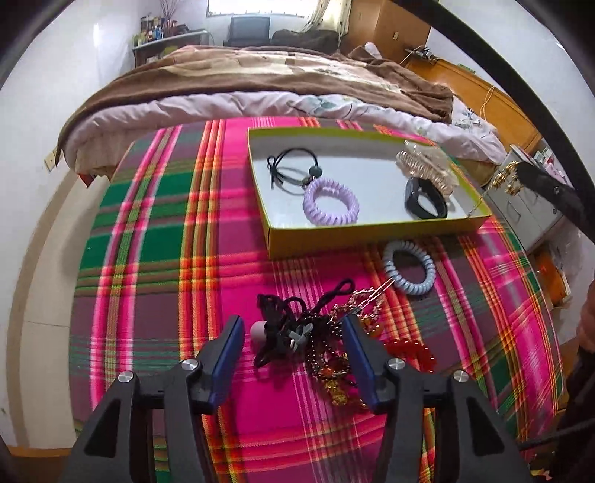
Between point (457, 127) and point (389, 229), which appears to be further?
point (457, 127)

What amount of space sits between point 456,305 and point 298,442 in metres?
0.173

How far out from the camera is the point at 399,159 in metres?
0.266

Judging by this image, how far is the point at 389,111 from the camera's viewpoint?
56.3cm

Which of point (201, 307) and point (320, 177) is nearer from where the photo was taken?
point (201, 307)

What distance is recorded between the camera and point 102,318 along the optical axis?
120 mm

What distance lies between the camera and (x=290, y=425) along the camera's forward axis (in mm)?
109

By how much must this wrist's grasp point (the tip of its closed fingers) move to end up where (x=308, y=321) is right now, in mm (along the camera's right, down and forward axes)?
(8, 3, 7)

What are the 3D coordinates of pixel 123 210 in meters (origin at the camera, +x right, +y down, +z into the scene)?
(-0.170, -0.049, 0.175)

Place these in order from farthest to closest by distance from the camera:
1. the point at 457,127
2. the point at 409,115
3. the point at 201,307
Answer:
1. the point at 457,127
2. the point at 409,115
3. the point at 201,307

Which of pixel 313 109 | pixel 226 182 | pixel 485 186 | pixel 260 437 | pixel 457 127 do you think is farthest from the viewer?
pixel 485 186

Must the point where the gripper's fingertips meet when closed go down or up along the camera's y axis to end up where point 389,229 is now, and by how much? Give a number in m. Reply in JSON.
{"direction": "up", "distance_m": 0.059}

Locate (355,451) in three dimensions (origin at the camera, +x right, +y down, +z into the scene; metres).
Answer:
(0.038, 0.120, 0.102)

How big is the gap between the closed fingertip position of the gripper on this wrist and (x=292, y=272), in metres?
0.044

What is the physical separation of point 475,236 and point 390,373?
26.3 centimetres

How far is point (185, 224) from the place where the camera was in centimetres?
17.5

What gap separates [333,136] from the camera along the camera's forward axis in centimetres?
24.6

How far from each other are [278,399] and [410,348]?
9.7 centimetres

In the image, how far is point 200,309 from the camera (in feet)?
0.461

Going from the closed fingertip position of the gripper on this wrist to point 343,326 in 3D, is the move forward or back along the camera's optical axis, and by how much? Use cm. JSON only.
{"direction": "back", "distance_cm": 1.9}

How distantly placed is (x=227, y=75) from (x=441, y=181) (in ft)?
2.453

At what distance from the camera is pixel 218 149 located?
0.240 meters

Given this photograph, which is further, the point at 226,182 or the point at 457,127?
the point at 457,127

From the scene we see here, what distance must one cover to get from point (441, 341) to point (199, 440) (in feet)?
0.590

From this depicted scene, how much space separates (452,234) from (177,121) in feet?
2.049

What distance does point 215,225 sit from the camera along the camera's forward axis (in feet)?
0.587

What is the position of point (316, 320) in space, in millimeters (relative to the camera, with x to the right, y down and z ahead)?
(13, 38, 139)
